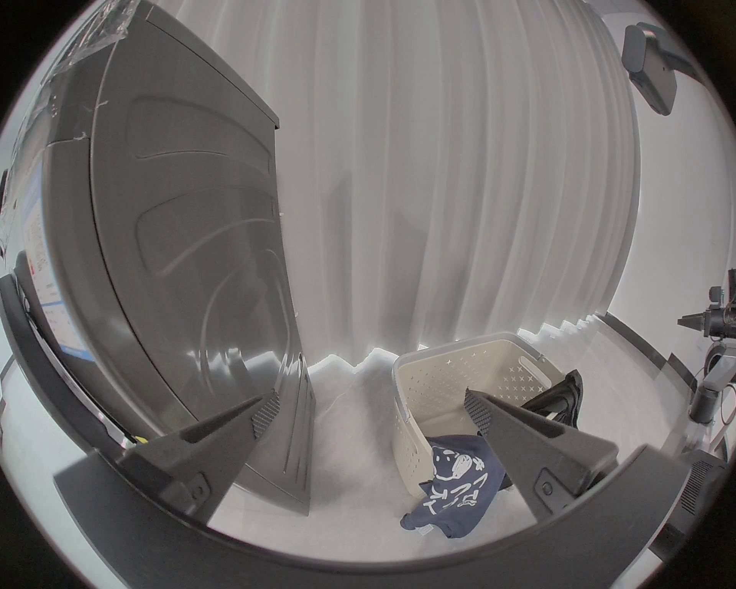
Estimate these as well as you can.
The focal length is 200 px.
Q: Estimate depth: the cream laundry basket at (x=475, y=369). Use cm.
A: Approximately 51.5 centimetres
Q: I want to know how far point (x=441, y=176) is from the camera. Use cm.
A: Approximately 50.3 centimetres
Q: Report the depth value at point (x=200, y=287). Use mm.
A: Approximately 147 millimetres
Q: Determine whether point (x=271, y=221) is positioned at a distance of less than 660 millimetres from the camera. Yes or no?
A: Yes
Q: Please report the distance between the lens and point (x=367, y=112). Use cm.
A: Approximately 42.0 centimetres
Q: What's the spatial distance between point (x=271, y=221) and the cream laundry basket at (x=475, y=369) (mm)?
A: Approximately 628 millimetres
